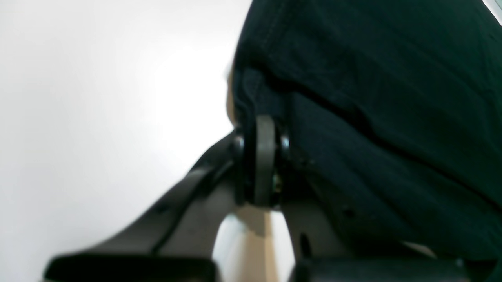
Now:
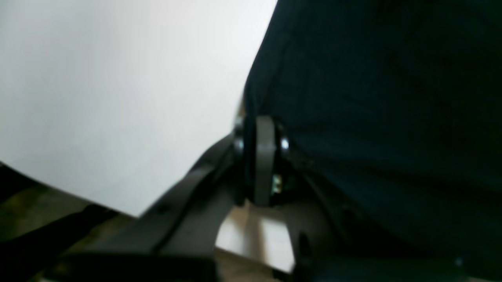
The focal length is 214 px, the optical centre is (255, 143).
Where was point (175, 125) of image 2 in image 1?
out of view
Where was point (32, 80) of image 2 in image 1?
out of view
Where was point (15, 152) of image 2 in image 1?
out of view
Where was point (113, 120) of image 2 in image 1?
out of view
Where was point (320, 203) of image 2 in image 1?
on the gripper
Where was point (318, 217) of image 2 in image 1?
on the gripper
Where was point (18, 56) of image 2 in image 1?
out of view
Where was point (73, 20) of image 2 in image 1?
out of view
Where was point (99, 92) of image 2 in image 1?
out of view
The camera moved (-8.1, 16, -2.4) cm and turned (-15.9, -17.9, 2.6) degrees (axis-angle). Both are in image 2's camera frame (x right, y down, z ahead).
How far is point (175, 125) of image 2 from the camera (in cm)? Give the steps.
Match in image 1: out of view, so can't triangulate
Depth by eye ≈ 15.5 cm
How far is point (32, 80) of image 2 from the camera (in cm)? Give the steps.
Match in image 1: out of view, so can't triangulate
Depth by eye ≈ 15.4 cm
